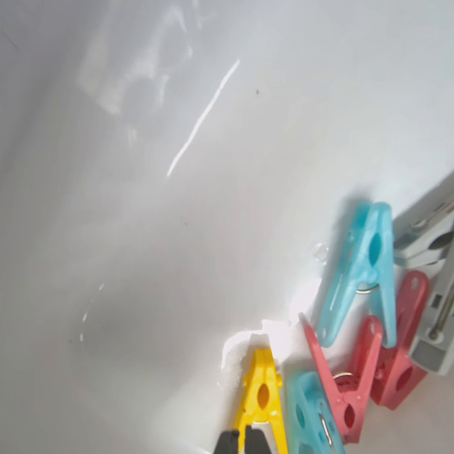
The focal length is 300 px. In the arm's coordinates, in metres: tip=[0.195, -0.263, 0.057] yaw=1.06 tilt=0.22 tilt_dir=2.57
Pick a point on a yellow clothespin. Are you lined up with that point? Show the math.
Yellow clothespin: pixel (261, 383)
Spot straight below the gripper: (218, 354)
Gap right in the picture: about 0.020 m
Gap up in the picture: about -0.008 m
Picture right, in the arm's axes = (cos(yaw), sin(yaw)) = (cos(1.06), sin(1.06)) = (0.489, 0.872)
Picture up, in the arm's axes = (-sin(yaw), cos(yaw)) = (-0.872, 0.489)
Move = gap right * picture right + gap up * picture up = 0.020 * (0.489, 0.872) + (-0.008) * (-0.872, 0.489) = (0.017, 0.014) m
New position = tip + move = (0.195, -0.263) + (0.017, 0.014) = (0.212, -0.249) m
Length of the move = sqrt(0.017^2 + 0.014^2) = 0.022 m
Lined up (within 0.02 m)? 0.022 >= 0.02, so no
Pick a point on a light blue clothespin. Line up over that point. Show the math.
Light blue clothespin: pixel (312, 432)
Spot straight below the gripper: (218, 354)
Gap right in the picture: about 0.041 m
Gap up in the picture: about -0.028 m
Picture right, in the arm's axes = (cos(yaw), sin(yaw)) = (cos(1.06), sin(1.06)) = (0.489, 0.872)
Picture up, in the arm's axes = (-sin(yaw), cos(yaw)) = (-0.872, 0.489)
Move = gap right * picture right + gap up * picture up = 0.041 * (0.489, 0.872) + (-0.028) * (-0.872, 0.489) = (0.044, 0.022) m
New position = tip + move = (0.195, -0.263) + (0.044, 0.022) = (0.239, -0.241) m
Length of the move = sqrt(0.044^2 + 0.022^2) = 0.049 m
Lined up already (within 0.02 m)? 0.049 >= 0.02, so no
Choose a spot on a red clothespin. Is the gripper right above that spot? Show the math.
Red clothespin: pixel (401, 375)
Spot straight below the gripper: (218, 354)
Gap right in the picture: about 0.082 m
Gap up in the picture: about -0.008 m
Picture right, in the arm's axes = (cos(yaw), sin(yaw)) = (cos(1.06), sin(1.06)) = (0.489, 0.872)
Picture up, in the arm's axes = (-sin(yaw), cos(yaw)) = (-0.872, 0.489)
Move = gap right * picture right + gap up * picture up = 0.082 * (0.489, 0.872) + (-0.008) * (-0.872, 0.489) = (0.047, 0.068) m
New position = tip + move = (0.195, -0.263) + (0.047, 0.068) = (0.242, -0.195) m
Length of the move = sqrt(0.047^2 + 0.068^2) = 0.083 m
Lined up (within 0.02 m)? 0.083 >= 0.02, so no
